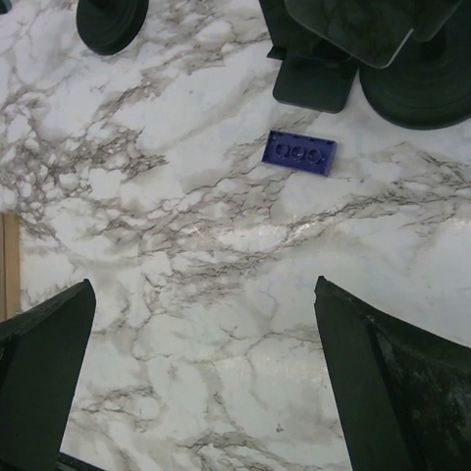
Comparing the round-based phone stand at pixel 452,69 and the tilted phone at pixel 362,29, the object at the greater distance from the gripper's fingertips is the round-based phone stand.
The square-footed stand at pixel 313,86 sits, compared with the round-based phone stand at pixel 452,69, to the left in the photo.
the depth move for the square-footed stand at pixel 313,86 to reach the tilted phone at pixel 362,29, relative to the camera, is closer
